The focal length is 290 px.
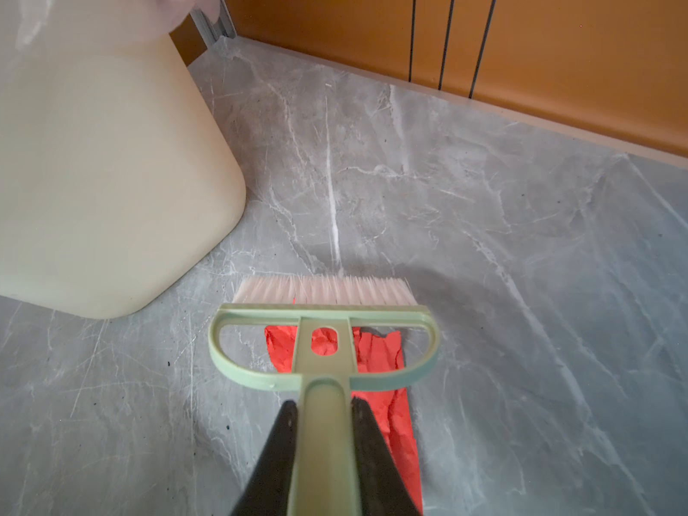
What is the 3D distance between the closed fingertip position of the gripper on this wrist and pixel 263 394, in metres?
0.122

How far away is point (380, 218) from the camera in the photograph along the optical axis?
0.812ft

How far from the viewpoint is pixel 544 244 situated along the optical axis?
0.218m

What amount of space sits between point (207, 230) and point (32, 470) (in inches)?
8.02

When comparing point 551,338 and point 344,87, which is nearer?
point 551,338

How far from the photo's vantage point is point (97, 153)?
0.145 meters

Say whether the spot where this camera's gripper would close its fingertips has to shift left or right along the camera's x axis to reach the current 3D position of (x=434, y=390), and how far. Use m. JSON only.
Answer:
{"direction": "right", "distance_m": 0.063}

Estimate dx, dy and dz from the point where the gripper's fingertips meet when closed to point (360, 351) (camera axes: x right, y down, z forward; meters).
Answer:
(0.018, 0.011, 0.103)

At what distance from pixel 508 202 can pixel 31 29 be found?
286 mm

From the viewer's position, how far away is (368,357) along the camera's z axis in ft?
0.646

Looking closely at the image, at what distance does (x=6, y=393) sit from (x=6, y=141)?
0.235 m

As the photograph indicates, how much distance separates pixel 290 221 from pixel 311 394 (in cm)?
19.1

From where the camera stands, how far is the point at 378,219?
24.7 centimetres

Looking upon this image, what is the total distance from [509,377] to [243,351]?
0.586 feet

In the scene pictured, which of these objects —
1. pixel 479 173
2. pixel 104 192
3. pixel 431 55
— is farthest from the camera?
pixel 431 55

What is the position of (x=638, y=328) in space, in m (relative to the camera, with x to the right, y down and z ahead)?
(0.176, 0.039, 0.188)

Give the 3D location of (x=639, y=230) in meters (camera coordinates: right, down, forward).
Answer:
(0.203, -0.018, 0.214)

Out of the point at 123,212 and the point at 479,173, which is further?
the point at 479,173

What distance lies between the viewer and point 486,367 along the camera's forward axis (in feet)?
0.623

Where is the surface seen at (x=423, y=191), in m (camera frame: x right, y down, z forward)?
(0.067, -0.054, 0.253)

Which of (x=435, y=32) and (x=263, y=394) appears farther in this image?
(x=435, y=32)

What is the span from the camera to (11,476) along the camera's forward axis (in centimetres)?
19.8

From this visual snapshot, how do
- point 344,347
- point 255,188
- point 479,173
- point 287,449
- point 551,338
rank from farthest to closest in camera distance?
1. point 255,188
2. point 479,173
3. point 551,338
4. point 344,347
5. point 287,449

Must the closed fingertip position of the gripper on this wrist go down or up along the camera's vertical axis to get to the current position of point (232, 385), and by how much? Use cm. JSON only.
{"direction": "down", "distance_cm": 3.7}

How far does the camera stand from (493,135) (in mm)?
268

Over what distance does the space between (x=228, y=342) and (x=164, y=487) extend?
3.55 inches

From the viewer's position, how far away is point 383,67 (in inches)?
13.88
